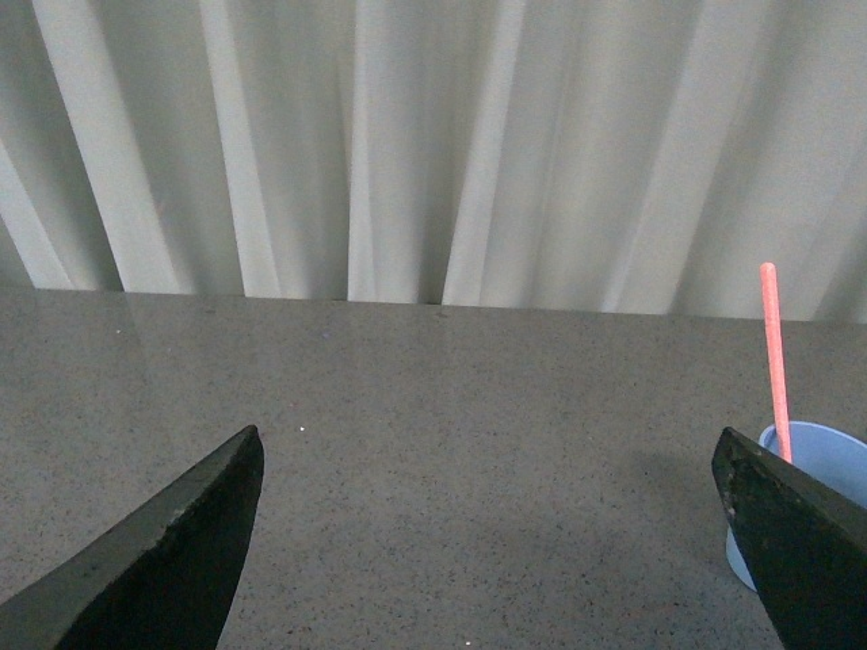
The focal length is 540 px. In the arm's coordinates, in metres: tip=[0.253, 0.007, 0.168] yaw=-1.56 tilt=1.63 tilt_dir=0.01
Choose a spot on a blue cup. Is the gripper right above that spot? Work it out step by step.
Blue cup: pixel (829, 454)
Spot straight below the gripper: below the picture
Error right in the picture ≈ 0.255 m
Error up in the picture ≈ 0.195 m
Picture right, in the arm's axes = (cos(yaw), sin(yaw)) = (cos(-1.56), sin(-1.56)) = (0.011, -1.000)
Picture up, in the arm's axes = (-sin(yaw), cos(yaw)) = (1.000, 0.011)
Move = error right * picture right + error up * picture up = 0.255 * (0.011, -1.000) + 0.195 * (1.000, 0.011) = (0.198, -0.253) m
Target = tip + move = (0.253, 0.007) + (0.198, -0.253) = (0.451, -0.246) m
Distance to move = sqrt(0.198^2 + (-0.253)^2) = 0.321 m
Lined up (within 0.02 m)? 0.321 >= 0.02, so no
